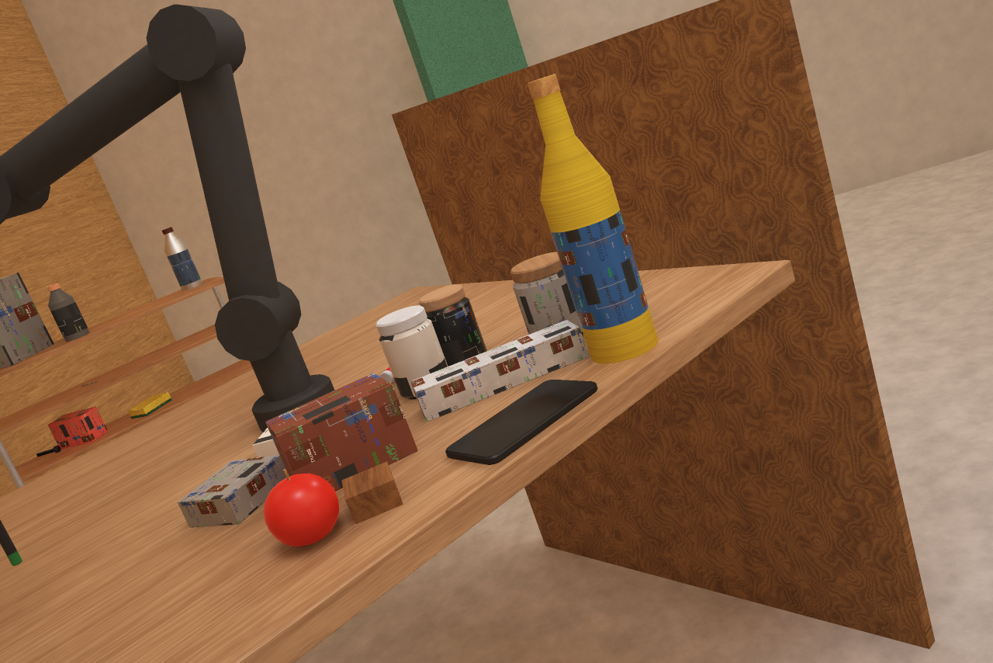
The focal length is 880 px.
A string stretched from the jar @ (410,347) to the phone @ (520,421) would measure 22.1 centimetres.
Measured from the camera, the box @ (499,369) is 95.7 centimetres away.
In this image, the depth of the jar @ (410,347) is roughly 101.2 centimetres.
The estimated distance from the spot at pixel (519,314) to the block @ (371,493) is 53.1 centimetres.
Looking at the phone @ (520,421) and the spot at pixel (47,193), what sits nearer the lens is the phone @ (520,421).
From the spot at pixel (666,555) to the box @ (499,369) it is 84.1 centimetres.
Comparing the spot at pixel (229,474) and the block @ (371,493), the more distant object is the spot at pixel (229,474).
